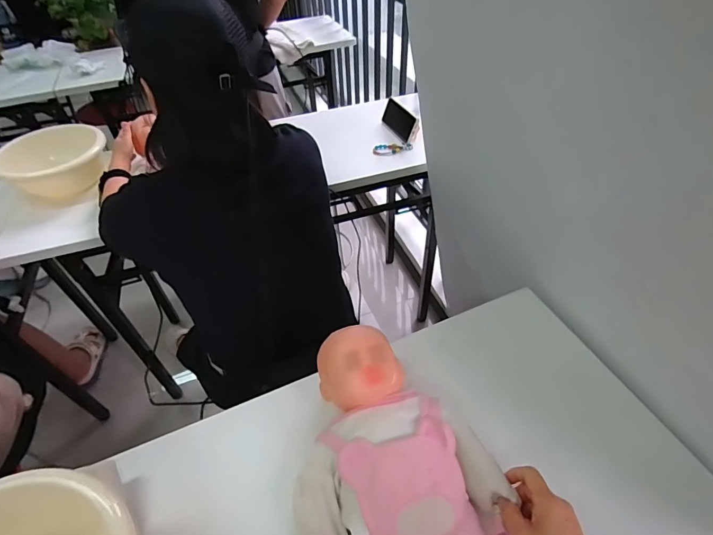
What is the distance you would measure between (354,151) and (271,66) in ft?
1.703

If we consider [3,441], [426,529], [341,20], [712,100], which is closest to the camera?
[712,100]

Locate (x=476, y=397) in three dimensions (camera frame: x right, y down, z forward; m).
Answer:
(0.196, 0.210, 0.647)

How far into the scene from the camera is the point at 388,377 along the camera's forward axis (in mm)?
523

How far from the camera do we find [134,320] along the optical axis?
3.896 feet

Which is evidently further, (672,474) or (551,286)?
(551,286)

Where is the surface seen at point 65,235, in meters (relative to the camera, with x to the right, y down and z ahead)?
(-0.672, -0.074, 0.927)

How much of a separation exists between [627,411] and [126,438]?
4.615ft

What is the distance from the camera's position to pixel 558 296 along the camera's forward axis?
691 millimetres

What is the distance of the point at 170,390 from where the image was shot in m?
1.338

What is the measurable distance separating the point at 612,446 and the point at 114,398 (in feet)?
5.042

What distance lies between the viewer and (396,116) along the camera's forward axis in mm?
1419

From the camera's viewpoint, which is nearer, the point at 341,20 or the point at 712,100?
the point at 712,100

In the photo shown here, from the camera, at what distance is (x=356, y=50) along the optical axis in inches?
76.46

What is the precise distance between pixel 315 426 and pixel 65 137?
99.5cm

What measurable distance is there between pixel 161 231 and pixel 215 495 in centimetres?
40.4

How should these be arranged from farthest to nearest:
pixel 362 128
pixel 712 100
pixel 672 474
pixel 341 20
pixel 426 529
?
pixel 341 20
pixel 362 128
pixel 672 474
pixel 426 529
pixel 712 100

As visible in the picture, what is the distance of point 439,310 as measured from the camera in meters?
1.590

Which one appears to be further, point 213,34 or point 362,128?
point 362,128

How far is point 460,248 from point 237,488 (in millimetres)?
776

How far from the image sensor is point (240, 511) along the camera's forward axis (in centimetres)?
52.2

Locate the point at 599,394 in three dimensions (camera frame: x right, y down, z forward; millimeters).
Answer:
(382, 200, 623)

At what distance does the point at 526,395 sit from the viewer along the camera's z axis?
61.4cm
